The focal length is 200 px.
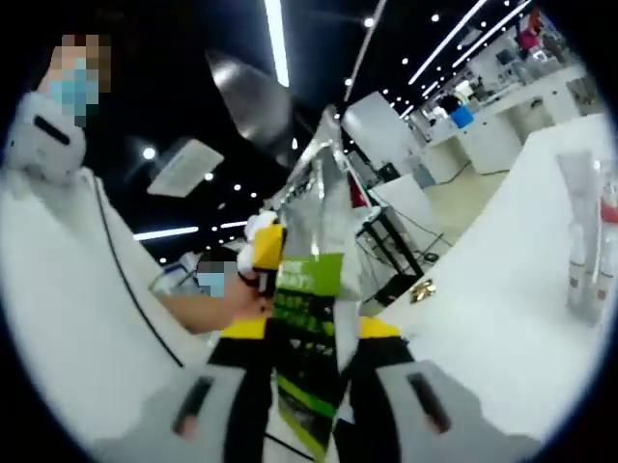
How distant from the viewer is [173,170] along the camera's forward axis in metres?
2.070

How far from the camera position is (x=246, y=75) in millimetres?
396

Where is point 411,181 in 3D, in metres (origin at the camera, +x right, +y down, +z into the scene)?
(1.024, -0.479, 1.828)

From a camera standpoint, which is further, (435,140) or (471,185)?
(435,140)

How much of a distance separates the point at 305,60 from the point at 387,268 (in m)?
3.029

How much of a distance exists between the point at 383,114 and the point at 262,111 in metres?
4.381

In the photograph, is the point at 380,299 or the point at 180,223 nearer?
the point at 380,299

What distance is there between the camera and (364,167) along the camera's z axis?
17.477ft

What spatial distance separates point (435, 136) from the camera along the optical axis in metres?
2.666

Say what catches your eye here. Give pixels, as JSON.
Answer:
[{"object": "green-labelled tube", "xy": [314, 289]}]

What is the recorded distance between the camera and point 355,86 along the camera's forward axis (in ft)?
11.577

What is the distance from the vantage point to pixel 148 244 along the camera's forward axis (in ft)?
10.934

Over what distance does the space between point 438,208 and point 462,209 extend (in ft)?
1.744

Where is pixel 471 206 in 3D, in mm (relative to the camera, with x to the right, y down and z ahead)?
(1866, -257, 1786)

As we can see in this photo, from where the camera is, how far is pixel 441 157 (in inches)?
112.63

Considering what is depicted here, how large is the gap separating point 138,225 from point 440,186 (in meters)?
5.712

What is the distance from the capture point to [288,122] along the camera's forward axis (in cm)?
52.5

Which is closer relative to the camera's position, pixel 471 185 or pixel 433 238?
pixel 433 238
